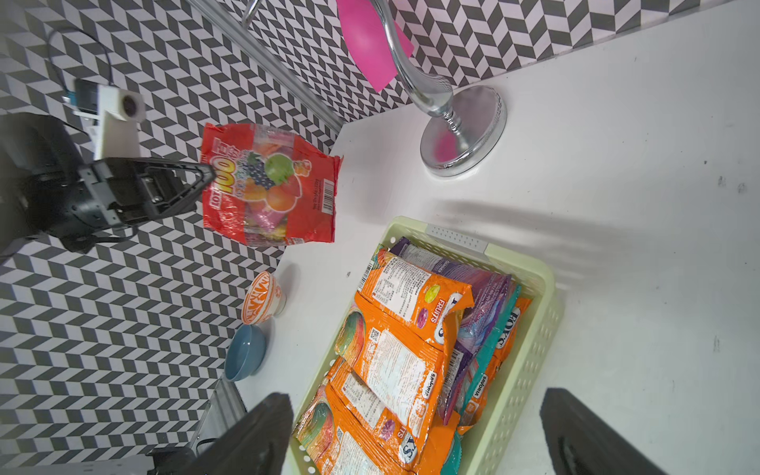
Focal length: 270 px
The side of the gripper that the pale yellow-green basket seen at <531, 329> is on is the right.
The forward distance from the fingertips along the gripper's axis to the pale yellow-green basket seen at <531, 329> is 0.10 m.
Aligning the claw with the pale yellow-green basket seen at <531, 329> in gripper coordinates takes 0.10 m right and 0.06 m down.
